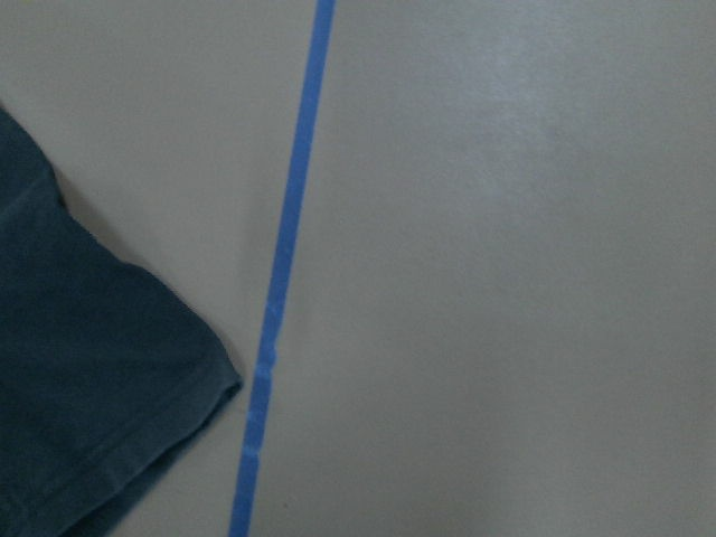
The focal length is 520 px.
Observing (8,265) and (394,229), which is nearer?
(394,229)

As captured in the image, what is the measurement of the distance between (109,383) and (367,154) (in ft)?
0.577

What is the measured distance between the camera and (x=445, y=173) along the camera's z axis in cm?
25.6

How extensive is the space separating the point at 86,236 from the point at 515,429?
9.39 inches

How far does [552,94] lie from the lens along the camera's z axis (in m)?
0.254

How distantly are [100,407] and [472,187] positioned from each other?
8.56 inches

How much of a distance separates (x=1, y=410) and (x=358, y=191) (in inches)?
8.57

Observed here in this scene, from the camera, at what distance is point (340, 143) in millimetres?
265

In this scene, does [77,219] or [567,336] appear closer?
[567,336]

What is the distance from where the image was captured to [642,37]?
25.2 centimetres

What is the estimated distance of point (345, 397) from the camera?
24.9 cm

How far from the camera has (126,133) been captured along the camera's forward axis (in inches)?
11.11

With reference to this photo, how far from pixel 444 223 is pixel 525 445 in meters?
0.110

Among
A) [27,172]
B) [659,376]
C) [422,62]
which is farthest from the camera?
[27,172]

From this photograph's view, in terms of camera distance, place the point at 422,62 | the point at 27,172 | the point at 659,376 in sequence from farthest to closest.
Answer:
the point at 27,172 > the point at 422,62 > the point at 659,376

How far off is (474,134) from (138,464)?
234mm

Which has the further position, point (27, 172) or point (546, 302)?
point (27, 172)

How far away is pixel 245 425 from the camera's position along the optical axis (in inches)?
10.00

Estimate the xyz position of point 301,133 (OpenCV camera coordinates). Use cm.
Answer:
(-3.0, -6.9, 26.8)

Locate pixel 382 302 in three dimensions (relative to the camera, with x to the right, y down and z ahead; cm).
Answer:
(1.1, 1.7, 25.2)

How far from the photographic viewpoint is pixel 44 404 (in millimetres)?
267

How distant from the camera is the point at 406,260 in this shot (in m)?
0.253

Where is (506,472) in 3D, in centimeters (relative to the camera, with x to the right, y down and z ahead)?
(6.7, 9.4, 23.5)
